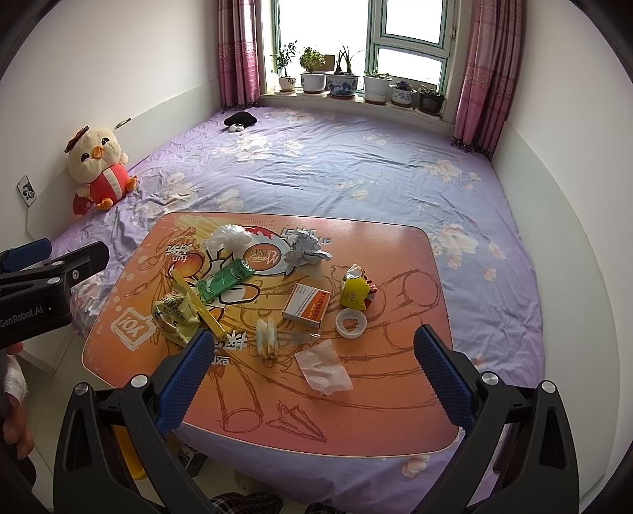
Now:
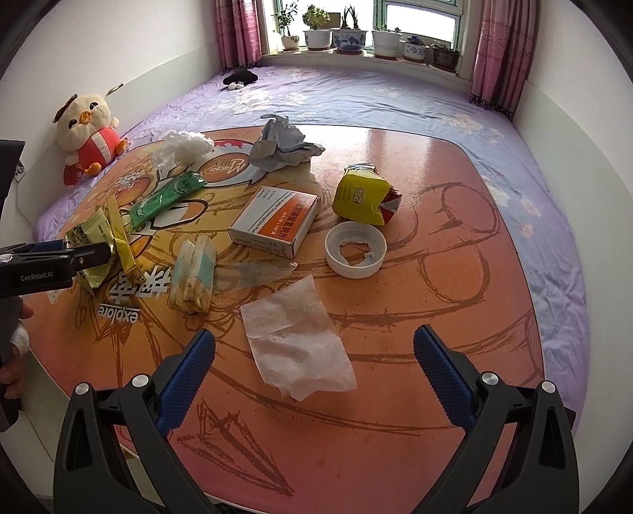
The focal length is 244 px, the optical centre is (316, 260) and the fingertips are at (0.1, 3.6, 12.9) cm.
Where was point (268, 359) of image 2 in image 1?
[312, 378]
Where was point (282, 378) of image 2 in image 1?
[320, 386]
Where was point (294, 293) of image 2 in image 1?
[322, 347]
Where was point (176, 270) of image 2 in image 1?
[258, 337]
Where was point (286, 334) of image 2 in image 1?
[319, 366]
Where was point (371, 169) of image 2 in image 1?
[360, 273]
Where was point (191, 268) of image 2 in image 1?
[268, 337]
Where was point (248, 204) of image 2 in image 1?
[291, 296]
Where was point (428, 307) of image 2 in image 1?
[386, 351]
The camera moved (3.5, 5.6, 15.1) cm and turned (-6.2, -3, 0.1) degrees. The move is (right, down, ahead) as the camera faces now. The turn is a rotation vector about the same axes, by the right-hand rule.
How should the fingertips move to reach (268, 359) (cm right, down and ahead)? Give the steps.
In image 1: (312, 378)
Lens distortion: small
Corrected for the turn = (312, 378) rotated by (6.2, 3, -0.1) degrees = (325, 347)
Shift in x = 325 - 268 = 57 px
Pixels from centre = 325 - 316 = 9 px
Depth = (focal length · move right - pixels from centre · move ahead) / shift = (244 · 3.5 - 9 · 15.1) / 57 = (854 - 135.9) / 57 = 718.1 / 57 = 12.6 cm
Right of the camera ≈ -2.7 cm
Down from the camera ≈ 5.5 cm
Offset = (right, down, depth) - fingertips = (-2.7, 5.5, 12.6) - (0.1, 3.6, 12.9) = (-2.8, 1.9, -0.3) cm
Would the fingertips close on that exact spot? maybe
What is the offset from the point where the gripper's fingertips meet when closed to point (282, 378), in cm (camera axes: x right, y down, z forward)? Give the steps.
In image 1: (320, 386)
Lens distortion: small
Corrected for the turn = (320, 386) rotated by (6.2, 3, -0.1) degrees = (333, 354)
Shift in x = 333 - 282 = 51 px
Pixels from centre = 333 - 316 = 17 px
Depth = (focal length · move right - pixels from centre · move ahead) / shift = (244 · 3.5 - 17 · 15.1) / 51 = (854 - 256.7) / 51 = 597.3 / 51 = 11.7 cm
Right of the camera ≈ -1.8 cm
Down from the camera ≈ 6.2 cm
Offset = (right, down, depth) - fingertips = (-1.8, 6.2, 11.7) - (0.1, 3.6, 12.9) = (-1.9, 2.6, -1.2) cm
Would the fingertips close on that exact spot? no
